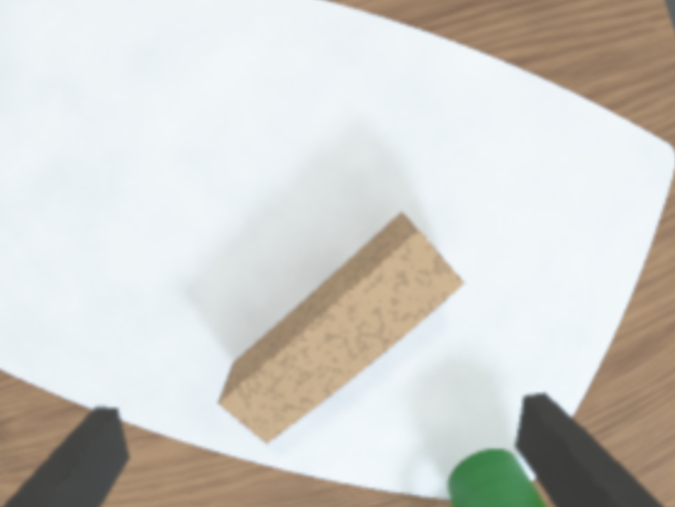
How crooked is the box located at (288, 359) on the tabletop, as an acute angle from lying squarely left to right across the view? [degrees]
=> about 43°
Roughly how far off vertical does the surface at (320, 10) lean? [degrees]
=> about 87°
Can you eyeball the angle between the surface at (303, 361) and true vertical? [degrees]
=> about 90°
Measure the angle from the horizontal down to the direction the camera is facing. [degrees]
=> about 75°
